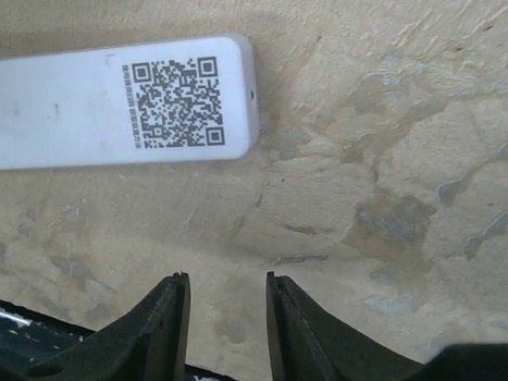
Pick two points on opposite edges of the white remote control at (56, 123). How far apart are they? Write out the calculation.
True size ≈ 3.5 cm
Edge pixels: (50, 54), (61, 167)
Size in the image = √((61 − 50)² + (167 − 54)²) = 114 px
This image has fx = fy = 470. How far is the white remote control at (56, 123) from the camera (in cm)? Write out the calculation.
Depth = focal length × true size ÷ size in the image = 470 × 3.5 ÷ 114 = 14.4 cm
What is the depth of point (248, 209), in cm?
16.7
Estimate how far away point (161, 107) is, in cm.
13.7
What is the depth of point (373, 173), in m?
0.153
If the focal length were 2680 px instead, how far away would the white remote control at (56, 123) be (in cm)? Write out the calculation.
Depth = focal length × true size ÷ size in the image = 2680 × 3.5 ÷ 114 = 82.3 cm
